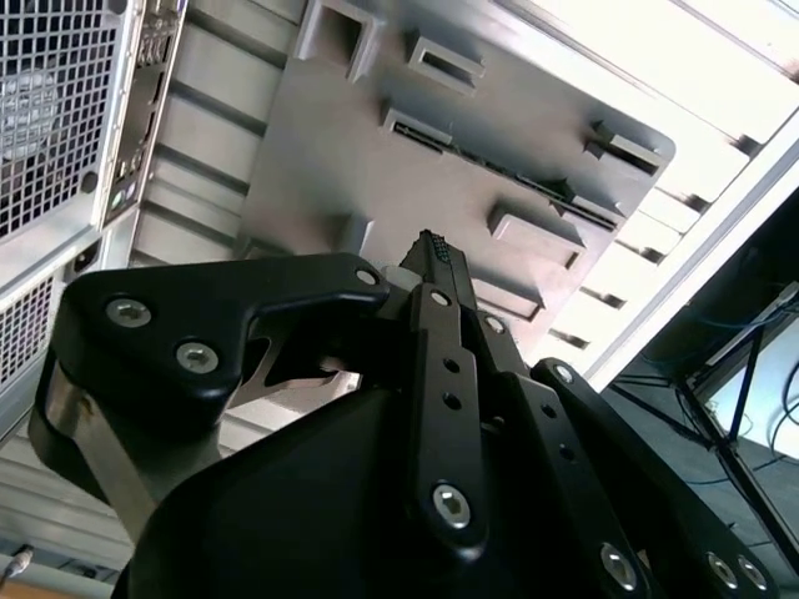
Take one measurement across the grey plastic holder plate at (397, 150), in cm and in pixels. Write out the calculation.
Actual size ≈ 21.5 cm
Opposite edges: (276, 97), (612, 237)
Size in the image = √((612 - 276)² + (237 - 97)²) = 364 px
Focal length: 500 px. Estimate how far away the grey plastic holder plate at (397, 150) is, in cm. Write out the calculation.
Depth = focal length · actual size / size in the image = 500 · 21.5 / 364 = 29.5 cm
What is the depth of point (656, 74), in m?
0.26
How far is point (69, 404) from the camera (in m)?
0.08
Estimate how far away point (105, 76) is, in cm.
20.6
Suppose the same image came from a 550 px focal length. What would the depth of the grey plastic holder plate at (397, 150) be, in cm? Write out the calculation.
Depth = focal length · actual size / size in the image = 550 · 21.5 / 364 = 32.5 cm
